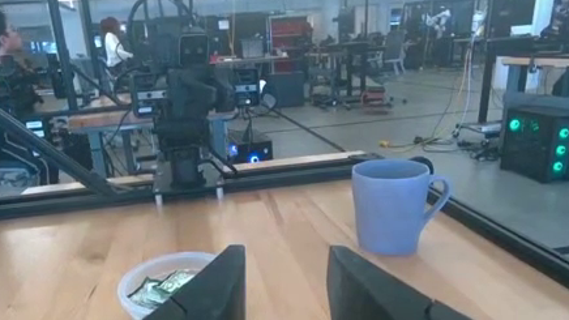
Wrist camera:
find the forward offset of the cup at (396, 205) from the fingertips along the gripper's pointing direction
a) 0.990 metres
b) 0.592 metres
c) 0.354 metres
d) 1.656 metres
c) 0.354 metres
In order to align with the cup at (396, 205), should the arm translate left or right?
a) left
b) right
b) right
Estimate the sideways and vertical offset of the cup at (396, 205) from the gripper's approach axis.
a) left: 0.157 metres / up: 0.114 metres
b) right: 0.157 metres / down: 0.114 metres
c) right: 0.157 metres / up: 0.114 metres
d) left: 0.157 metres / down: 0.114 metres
b) right: 0.157 metres / down: 0.114 metres
